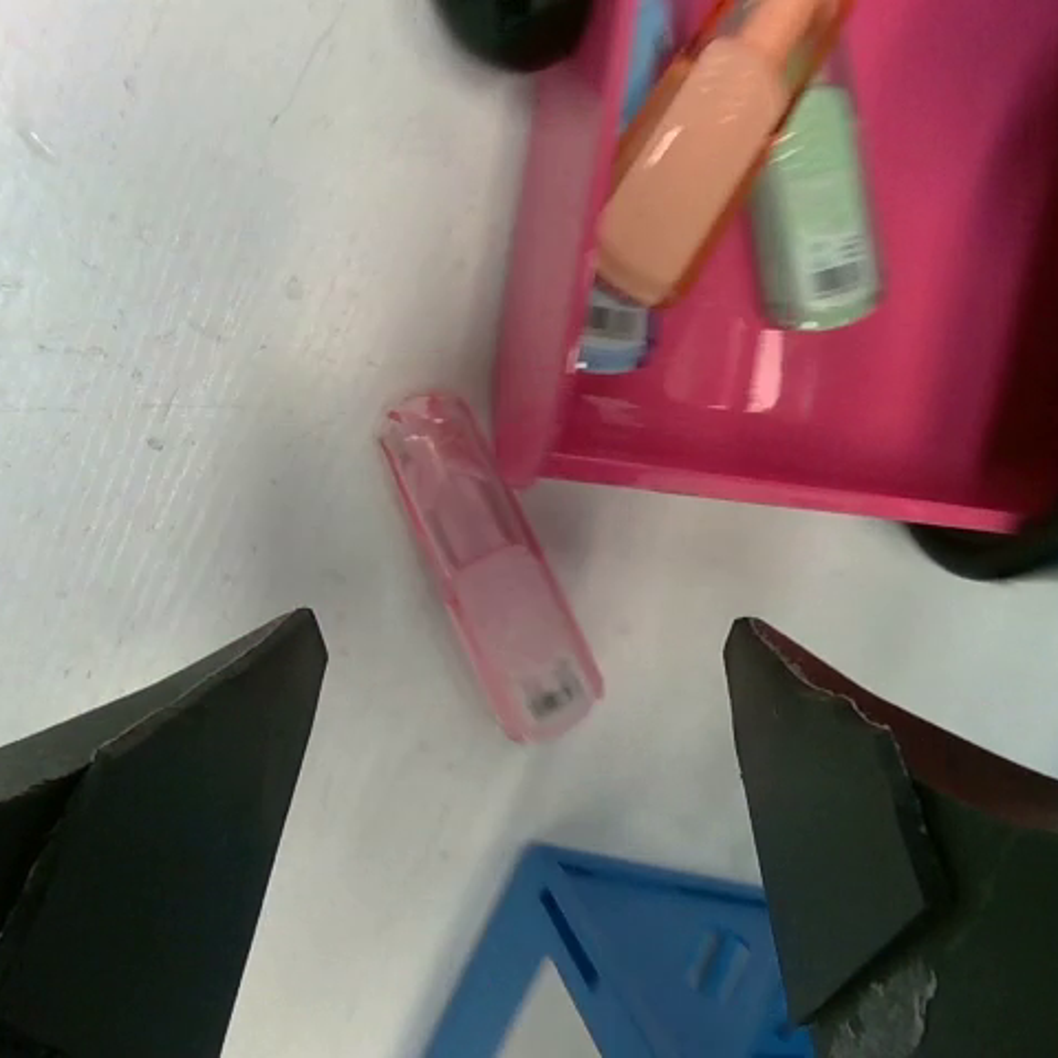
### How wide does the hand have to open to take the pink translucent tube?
2.4 cm

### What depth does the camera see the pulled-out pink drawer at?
15.9 cm

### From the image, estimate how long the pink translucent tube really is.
8.4 cm

